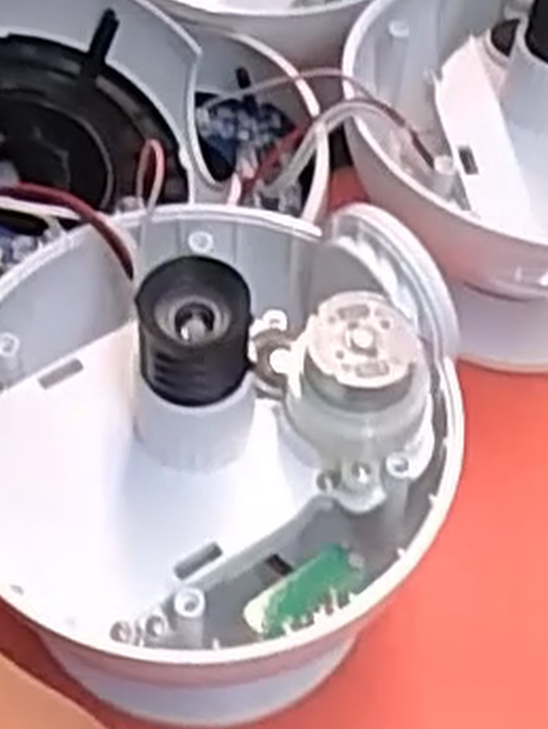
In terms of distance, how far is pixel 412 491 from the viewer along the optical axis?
30.2 centimetres

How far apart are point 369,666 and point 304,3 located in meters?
0.199

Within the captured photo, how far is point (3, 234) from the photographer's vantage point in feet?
1.180

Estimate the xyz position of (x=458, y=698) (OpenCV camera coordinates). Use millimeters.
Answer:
(45, 81, 337)

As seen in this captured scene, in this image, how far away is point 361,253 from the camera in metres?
0.306

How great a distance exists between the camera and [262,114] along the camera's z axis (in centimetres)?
40.5

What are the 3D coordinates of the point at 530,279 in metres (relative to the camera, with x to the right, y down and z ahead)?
(0.069, -0.023, 0.353)

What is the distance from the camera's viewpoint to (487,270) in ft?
1.135

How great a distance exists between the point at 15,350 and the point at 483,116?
5.90 inches

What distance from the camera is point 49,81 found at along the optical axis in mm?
405

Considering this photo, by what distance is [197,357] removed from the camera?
268 mm

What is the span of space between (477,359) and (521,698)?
103 millimetres

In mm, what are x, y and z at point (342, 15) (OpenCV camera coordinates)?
(22, -109, 396)

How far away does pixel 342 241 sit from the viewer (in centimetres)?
30.9

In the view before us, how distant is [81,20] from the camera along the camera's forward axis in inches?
15.67

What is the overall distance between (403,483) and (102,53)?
188 mm
